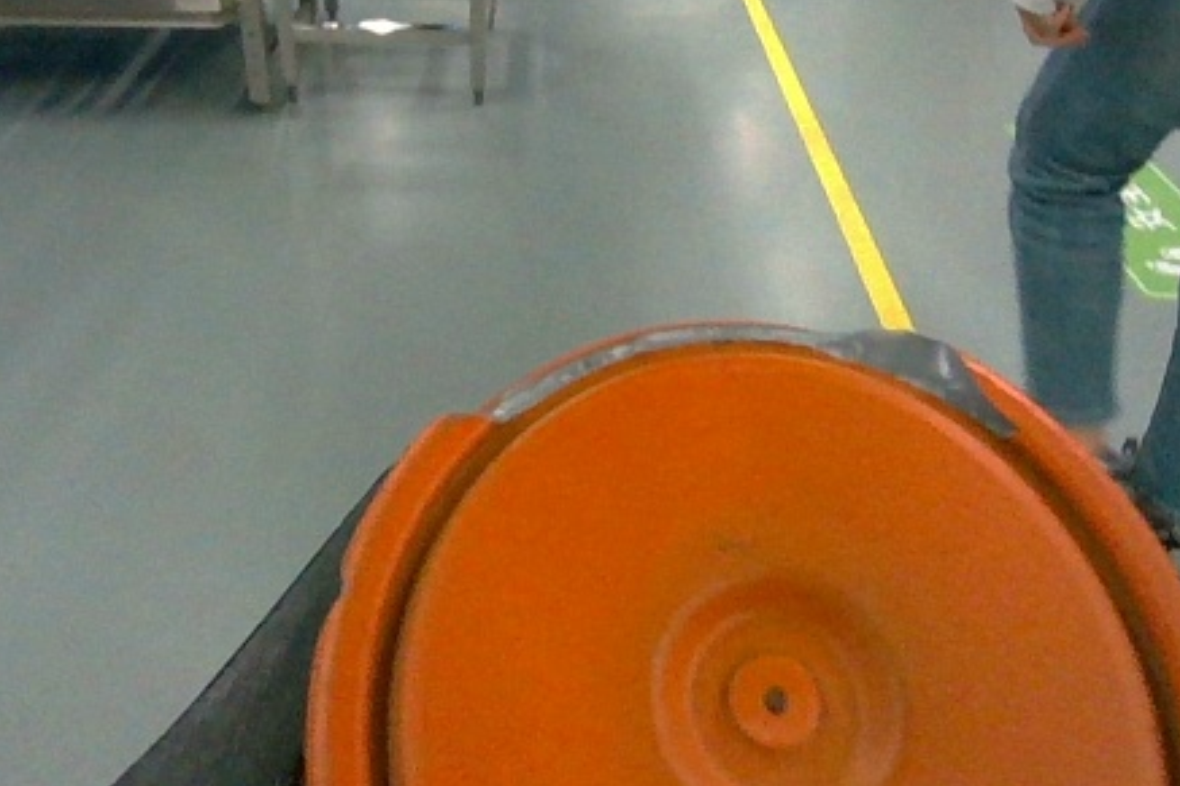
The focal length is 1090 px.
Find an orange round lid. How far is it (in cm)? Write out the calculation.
Pixel: (741, 606)
Opposite edges: (344, 603), (1135, 603)
Size in the image = 1135 − 344 = 791 px
Physical size ≈ 5.0 cm
Distance = focal length × physical size / size in the image = 1090 × 5.0 / 791 = 6.9 cm
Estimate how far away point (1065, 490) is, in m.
0.070
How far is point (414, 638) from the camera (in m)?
0.071
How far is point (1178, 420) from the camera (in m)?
1.339
